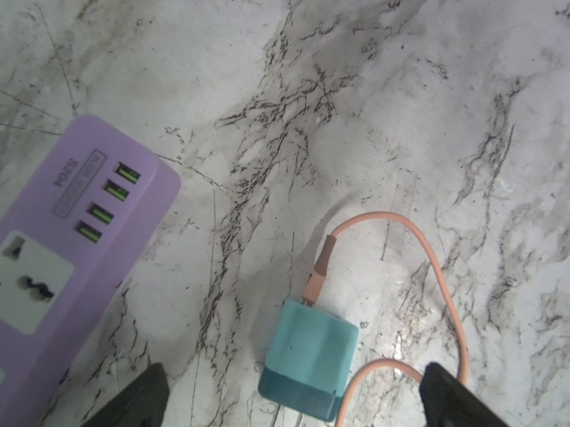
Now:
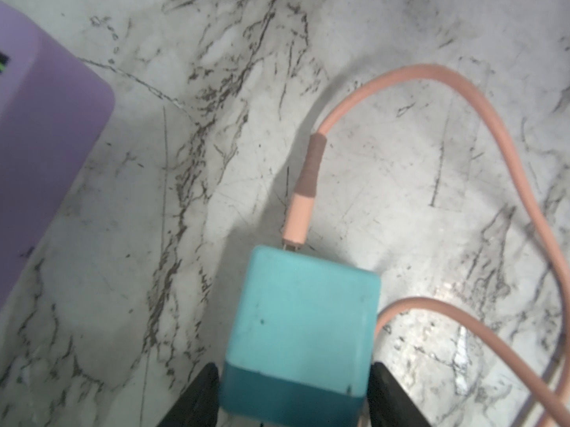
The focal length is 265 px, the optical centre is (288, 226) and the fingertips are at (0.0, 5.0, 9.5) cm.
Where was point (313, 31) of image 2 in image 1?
[311, 146]
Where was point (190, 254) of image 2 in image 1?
[229, 287]
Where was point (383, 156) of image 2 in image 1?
[353, 227]
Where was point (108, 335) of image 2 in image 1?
[172, 341]
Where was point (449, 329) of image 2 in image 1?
[391, 337]
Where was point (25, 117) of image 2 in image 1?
[143, 206]
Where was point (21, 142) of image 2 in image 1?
[138, 220]
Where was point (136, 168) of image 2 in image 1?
[194, 229]
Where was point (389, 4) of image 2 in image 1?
[358, 132]
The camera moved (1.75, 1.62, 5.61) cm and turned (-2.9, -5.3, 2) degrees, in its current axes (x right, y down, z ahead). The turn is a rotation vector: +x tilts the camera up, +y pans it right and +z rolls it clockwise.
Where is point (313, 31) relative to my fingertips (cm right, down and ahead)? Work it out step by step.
Match in image 1: (311, 146)
Lens distortion: small
Corrected for the turn = (311, 146) rotated by (2.9, 5.3, -2) degrees = (333, 129)
Parallax in y = 129 - 31 = 98 px
Pixels from centre = 129 - 226 = -97 px
Depth = (focal length * move down - pixels from centre * move ahead) / parallax = (265 * 1.62 - (-97) * 5.61) / 98 = (429.3 - (-544.17)) / 98 = 973.47 / 98 = 9.9 cm
Right of the camera ≈ 0.9 cm
Down from the camera ≈ -6.9 cm
Offset = (right, down, depth) - fingertips = (0.9, -6.9, 9.9) - (0.0, 5.0, 9.5) = (0.9, -11.9, 0.4) cm
Between the fingers? no
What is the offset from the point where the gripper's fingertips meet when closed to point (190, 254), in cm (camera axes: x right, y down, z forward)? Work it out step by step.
Match in image 1: (229, 287)
Lens distortion: small
Corrected for the turn = (229, 287) rotated by (2.9, 5.3, -2) degrees = (257, 274)
Parallax in x = 257 - 190 = 67 px
Pixels from centre = 257 - 288 = -31 px
Depth = (focal length * move right - pixels from centre * move ahead) / parallax = (265 * 1.75 - (-31) * 5.61) / 67 = (463.75 - (-173.91)) / 67 = 637.66 / 67 = 9.5 cm
Right of the camera = (x - centre x) * depth / focal length = (190 - 288) * 9.5 / 265 = -3.5 cm
Down from the camera = (y - centre y) * depth / focal length = (254 - 226) * 9.5 / 265 = 1.0 cm
Offset = (right, down, depth) - fingertips = (-3.5, 1.0, 9.5) - (0.0, 5.0, 9.5) = (-3.5, -4.0, 0.0) cm
Between the fingers? no
